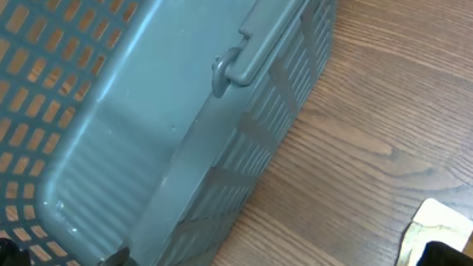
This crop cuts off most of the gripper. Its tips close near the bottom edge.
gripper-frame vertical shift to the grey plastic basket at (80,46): down by 4 cm
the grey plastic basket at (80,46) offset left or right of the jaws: left by 14 cm
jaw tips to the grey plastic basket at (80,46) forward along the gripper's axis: 35 cm
